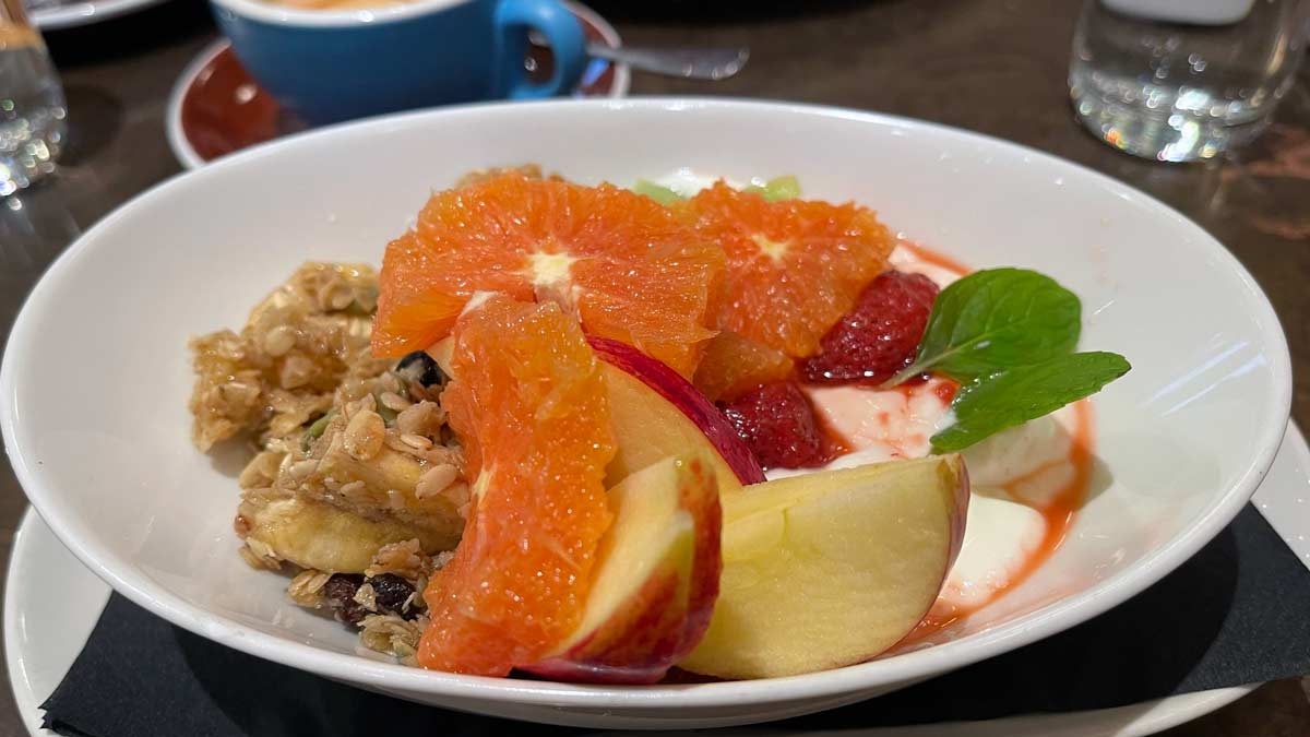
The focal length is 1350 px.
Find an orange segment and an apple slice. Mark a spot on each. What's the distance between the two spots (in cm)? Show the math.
Orange segment: at (520, 488), depth ≈ 22.6 cm
Apple slice: at (832, 566), depth ≈ 23.0 cm
Difference in the image plane ≈ 5.5 cm
Depth difference = 23.0 - 22.6 = 0.4 cm
Distance = sqrt(difference in the image plane^2 + depth difference^2) = sqrt(5.5^2 + 0.4^2) = 5.5 cm
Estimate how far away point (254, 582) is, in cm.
27.4
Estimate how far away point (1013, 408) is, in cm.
28.0
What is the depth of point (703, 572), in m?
0.211
